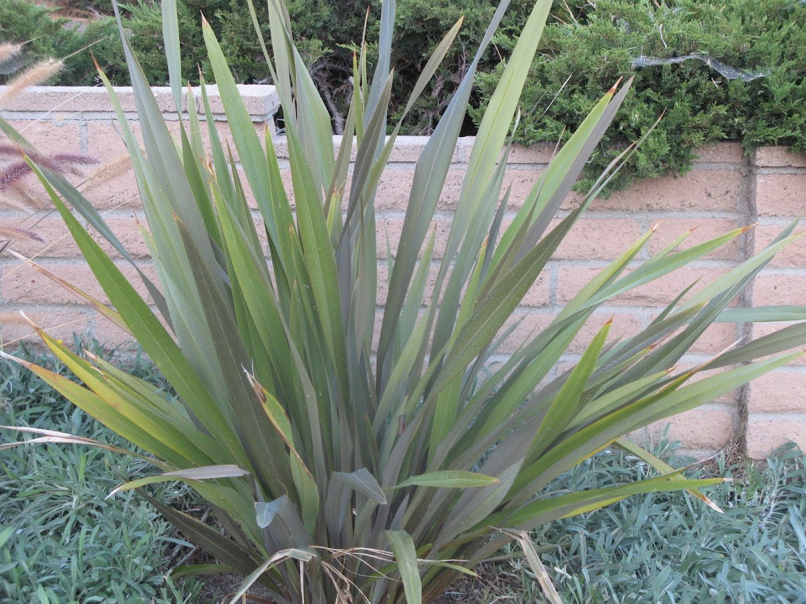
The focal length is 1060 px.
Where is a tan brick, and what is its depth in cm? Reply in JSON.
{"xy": [639, 293], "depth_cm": 230.6}
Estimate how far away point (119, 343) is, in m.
2.489
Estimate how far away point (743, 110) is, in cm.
215.6
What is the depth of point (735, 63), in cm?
214.9
